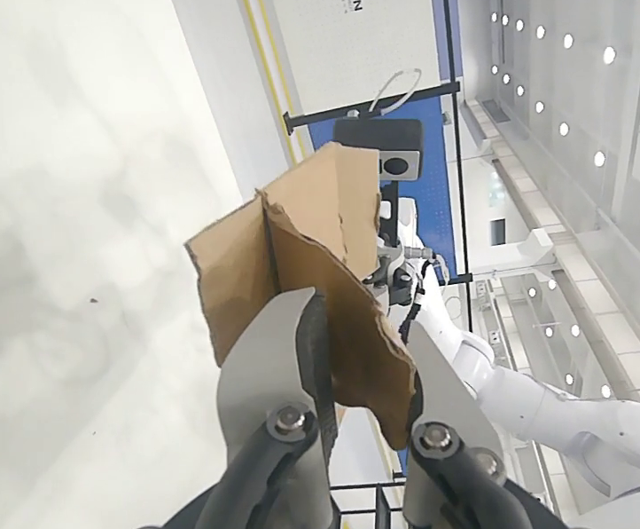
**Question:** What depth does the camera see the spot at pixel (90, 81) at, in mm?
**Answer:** I'd say 408 mm.

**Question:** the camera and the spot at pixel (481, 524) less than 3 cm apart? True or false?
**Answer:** false

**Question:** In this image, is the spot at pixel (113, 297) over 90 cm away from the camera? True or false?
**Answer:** false

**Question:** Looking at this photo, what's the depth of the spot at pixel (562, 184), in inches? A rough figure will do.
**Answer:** Close to 253 in.

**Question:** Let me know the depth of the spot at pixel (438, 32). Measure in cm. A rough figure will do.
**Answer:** I'd estimate 276 cm.

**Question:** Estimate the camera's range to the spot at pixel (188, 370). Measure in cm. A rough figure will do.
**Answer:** Its depth is about 47 cm.

